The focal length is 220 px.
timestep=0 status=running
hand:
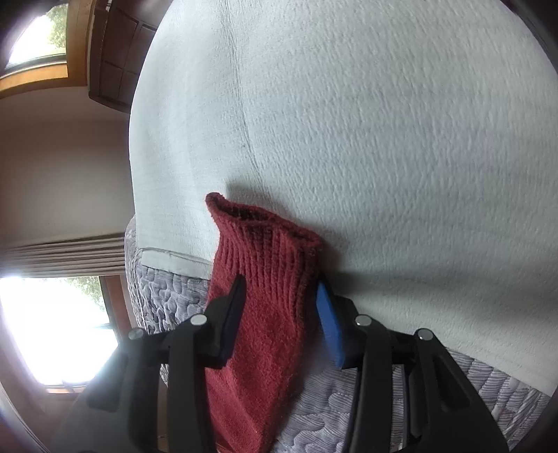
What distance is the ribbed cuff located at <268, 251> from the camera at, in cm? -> 10.9
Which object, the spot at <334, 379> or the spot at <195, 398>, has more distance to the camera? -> spot at <334, 379>
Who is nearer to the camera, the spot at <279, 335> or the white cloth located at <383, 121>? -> white cloth located at <383, 121>
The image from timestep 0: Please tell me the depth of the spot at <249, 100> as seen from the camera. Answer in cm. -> 10.2
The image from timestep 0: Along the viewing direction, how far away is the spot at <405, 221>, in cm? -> 7.4
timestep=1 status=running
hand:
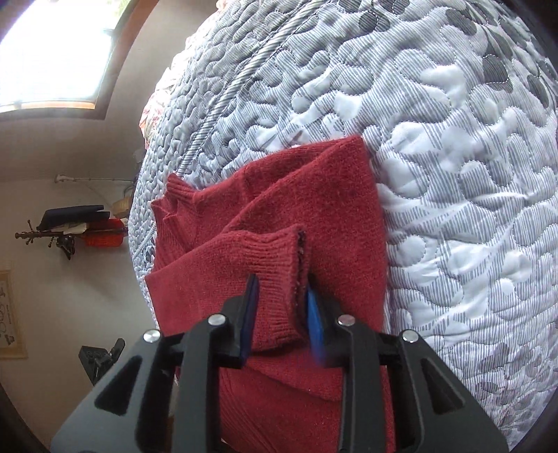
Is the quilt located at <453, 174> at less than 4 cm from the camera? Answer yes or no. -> no
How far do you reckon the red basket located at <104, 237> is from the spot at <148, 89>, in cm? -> 146.6
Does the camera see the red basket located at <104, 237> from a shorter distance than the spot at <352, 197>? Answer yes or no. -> no
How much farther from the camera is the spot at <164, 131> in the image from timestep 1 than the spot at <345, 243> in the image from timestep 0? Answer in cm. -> 15.6
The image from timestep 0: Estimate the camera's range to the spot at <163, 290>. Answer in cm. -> 22.3
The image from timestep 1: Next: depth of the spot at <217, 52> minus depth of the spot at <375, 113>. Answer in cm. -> 5.4
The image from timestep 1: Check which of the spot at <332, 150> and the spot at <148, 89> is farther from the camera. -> spot at <148, 89>
